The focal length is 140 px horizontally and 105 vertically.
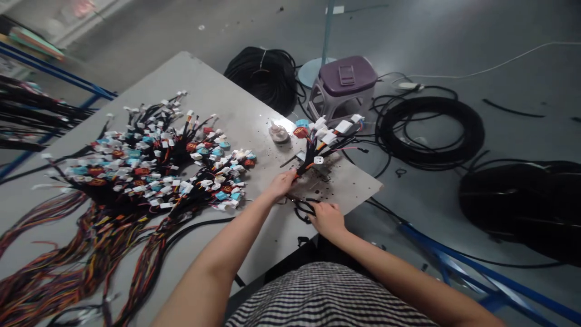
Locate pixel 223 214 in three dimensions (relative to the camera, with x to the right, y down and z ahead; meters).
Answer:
(-0.221, 0.243, 0.526)

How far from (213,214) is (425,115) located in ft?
5.607

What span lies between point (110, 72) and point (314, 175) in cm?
248.7

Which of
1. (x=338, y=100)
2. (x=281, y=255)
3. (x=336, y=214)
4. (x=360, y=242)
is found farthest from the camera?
(x=338, y=100)

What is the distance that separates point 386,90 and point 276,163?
1446 mm

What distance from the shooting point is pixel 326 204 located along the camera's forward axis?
422 mm

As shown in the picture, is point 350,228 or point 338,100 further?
point 350,228

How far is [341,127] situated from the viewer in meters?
0.266

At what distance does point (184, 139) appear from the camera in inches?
20.95

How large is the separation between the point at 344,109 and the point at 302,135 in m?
1.325

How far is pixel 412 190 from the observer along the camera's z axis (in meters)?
1.133

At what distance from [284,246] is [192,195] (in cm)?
38.2

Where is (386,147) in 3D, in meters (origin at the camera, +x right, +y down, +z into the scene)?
(0.851, -0.190, 1.182)

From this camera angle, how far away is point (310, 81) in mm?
1412

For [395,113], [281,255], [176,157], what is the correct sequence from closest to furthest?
[281,255] < [176,157] < [395,113]

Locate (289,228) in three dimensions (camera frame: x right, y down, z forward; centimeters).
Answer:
(1.9, 27.8, 47.4)

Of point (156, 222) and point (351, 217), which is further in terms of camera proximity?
point (351, 217)

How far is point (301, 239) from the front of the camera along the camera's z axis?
0.463 m

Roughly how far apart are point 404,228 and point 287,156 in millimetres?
1216

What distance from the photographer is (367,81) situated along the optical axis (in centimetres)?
79.4

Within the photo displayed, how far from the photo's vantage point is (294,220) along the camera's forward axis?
476 millimetres

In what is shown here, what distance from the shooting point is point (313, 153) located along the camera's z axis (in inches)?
14.43

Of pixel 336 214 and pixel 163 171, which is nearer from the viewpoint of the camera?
pixel 336 214
